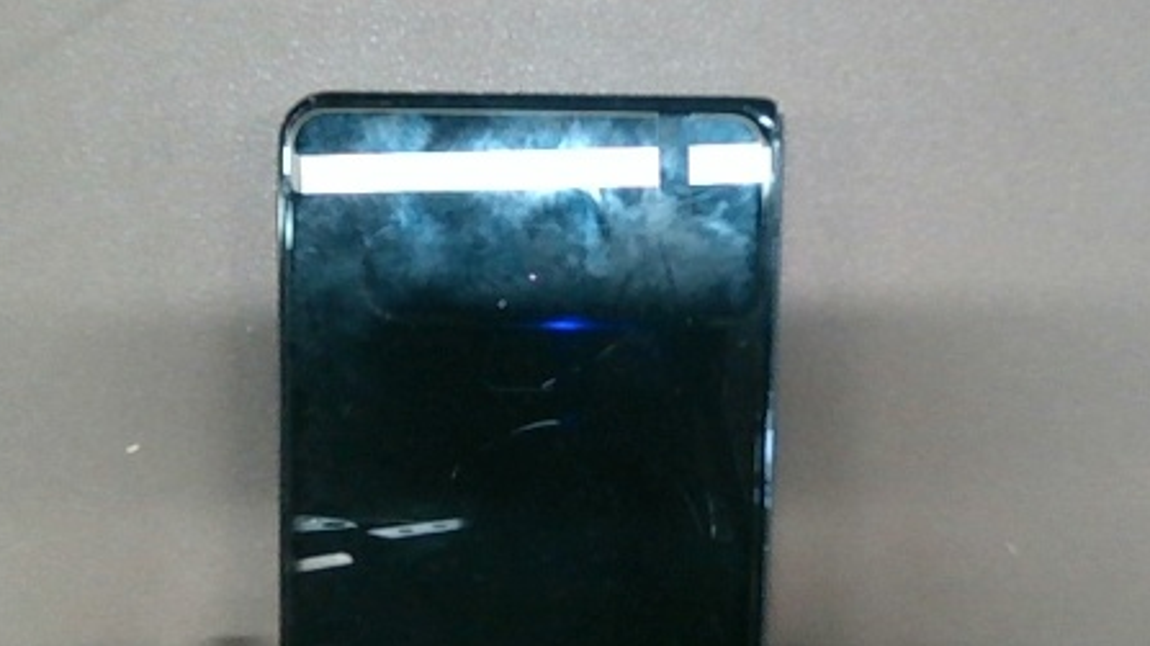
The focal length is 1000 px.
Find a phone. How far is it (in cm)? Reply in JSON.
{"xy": [528, 281], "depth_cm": 13.8}
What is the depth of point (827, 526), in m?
0.15
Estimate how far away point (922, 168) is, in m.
0.15
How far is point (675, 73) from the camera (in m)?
0.15
